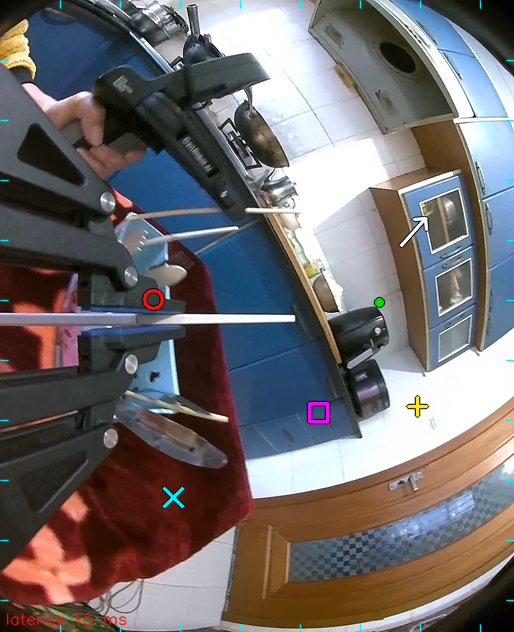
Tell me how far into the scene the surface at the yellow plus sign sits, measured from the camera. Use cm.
104.8 cm from the camera.
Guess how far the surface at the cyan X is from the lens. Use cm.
Roughly 22.0 cm.
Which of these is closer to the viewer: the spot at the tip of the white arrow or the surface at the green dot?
The spot at the tip of the white arrow.
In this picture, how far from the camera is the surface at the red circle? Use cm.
About 9.9 cm from the camera.
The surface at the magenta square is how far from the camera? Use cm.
The camera is 107.4 cm from the surface at the magenta square.
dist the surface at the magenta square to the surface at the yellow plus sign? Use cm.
The distance is about 63.9 cm.
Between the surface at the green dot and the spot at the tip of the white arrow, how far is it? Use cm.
roughly 64.3 cm
